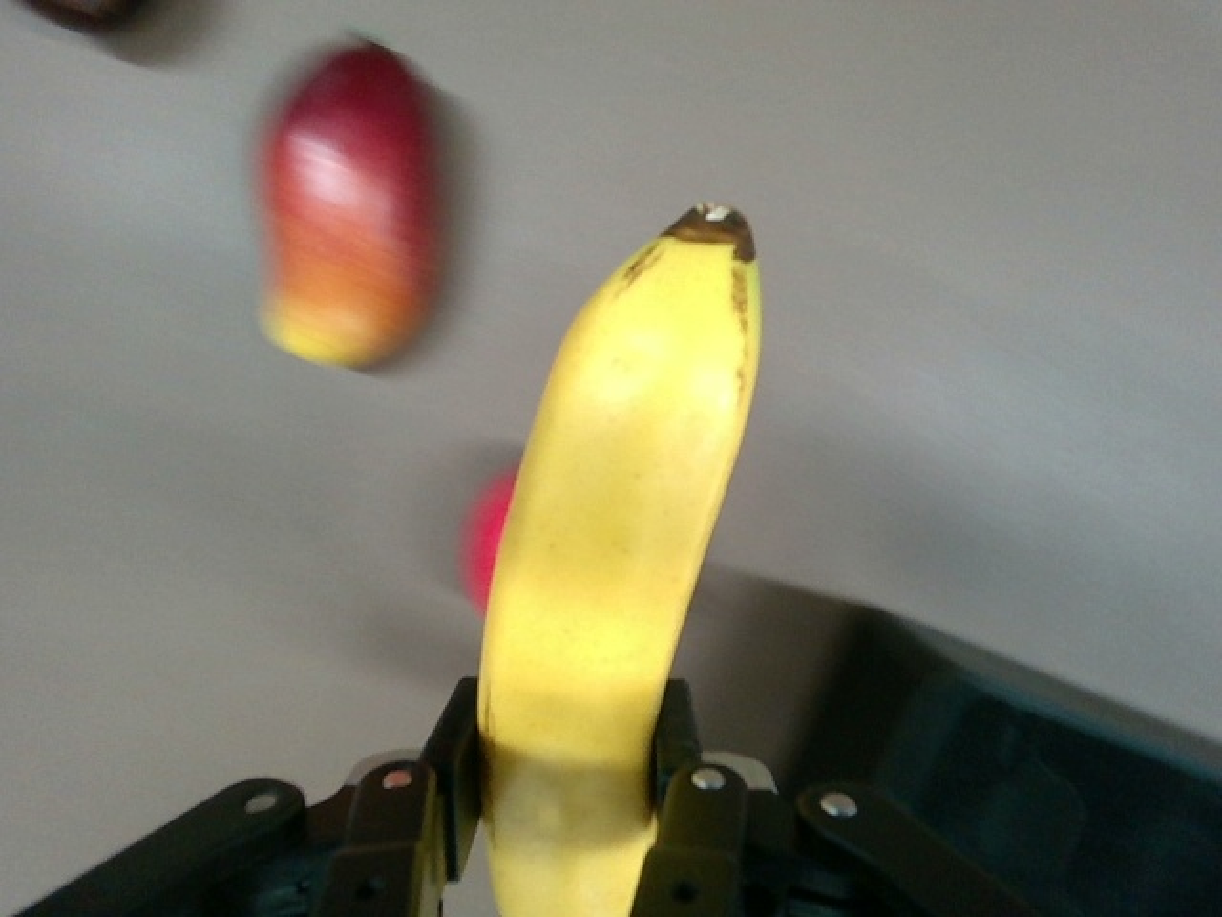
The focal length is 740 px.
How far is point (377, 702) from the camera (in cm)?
35.3
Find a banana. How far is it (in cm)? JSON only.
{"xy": [631, 495], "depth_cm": 11.5}
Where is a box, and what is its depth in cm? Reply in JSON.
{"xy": [1032, 763], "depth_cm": 35.6}
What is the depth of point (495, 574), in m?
0.131
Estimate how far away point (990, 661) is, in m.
0.327
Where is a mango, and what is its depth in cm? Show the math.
Location: (352, 205)
Endpoints: (345, 49), (355, 368)
Apparent span = sqrt((355 - 345)^2 + (368 - 49)^2) = 319 px
True span ≈ 11.7 cm
Distance from the camera = focal length * true span / apparent span = 740 * 11.7 / 319 = 27.1 cm
